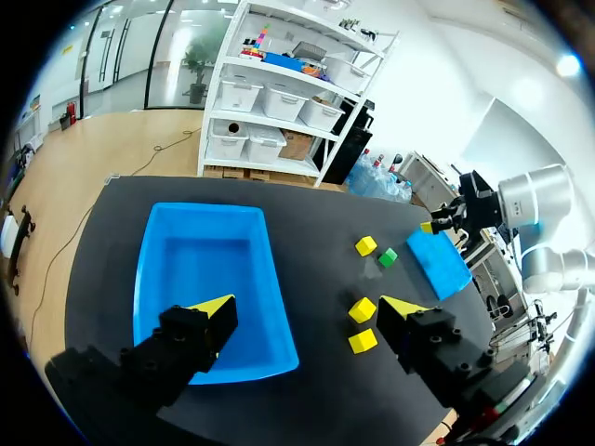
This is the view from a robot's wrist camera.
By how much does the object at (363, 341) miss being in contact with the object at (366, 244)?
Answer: 7 in.
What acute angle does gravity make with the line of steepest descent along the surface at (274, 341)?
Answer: 5 degrees.
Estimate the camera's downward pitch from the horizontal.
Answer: 42 degrees.
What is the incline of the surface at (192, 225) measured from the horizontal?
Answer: 87 degrees.
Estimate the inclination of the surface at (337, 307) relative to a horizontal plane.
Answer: 0 degrees.
